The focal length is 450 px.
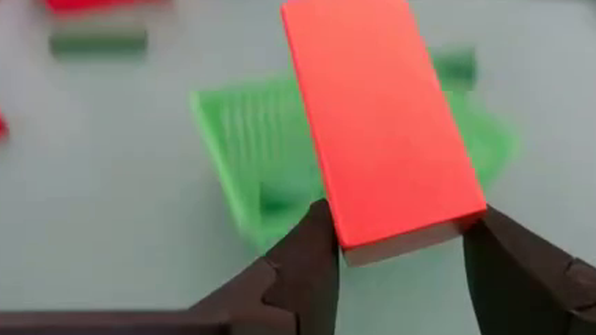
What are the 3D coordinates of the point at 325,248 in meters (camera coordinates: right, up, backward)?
(0.005, -0.014, -0.080)

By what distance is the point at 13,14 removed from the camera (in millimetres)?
453

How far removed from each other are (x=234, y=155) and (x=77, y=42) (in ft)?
0.700

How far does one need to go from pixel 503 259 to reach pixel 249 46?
0.375m

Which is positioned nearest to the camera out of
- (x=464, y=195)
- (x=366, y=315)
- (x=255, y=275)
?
(x=255, y=275)

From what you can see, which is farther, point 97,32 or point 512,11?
point 512,11

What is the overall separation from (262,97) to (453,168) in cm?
18.6

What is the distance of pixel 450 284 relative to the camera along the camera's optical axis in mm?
225

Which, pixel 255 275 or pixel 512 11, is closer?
pixel 255 275

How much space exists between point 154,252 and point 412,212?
18.2cm

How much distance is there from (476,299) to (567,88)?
363 mm

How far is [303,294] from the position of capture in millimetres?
65

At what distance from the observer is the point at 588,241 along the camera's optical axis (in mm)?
243

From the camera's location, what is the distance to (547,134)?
321 millimetres

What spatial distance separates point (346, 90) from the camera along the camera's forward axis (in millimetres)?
104

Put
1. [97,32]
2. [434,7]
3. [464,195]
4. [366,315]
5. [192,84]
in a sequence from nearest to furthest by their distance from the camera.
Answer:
[464,195], [366,315], [192,84], [97,32], [434,7]

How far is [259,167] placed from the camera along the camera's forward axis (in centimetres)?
28.8

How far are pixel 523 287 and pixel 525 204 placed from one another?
226 mm

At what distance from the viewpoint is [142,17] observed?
456mm

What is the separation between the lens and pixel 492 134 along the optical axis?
0.758 feet

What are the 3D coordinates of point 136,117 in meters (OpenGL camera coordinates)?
(-0.113, 0.036, -0.331)

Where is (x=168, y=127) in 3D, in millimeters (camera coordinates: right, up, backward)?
(-89, 28, -323)

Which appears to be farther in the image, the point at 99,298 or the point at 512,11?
the point at 512,11
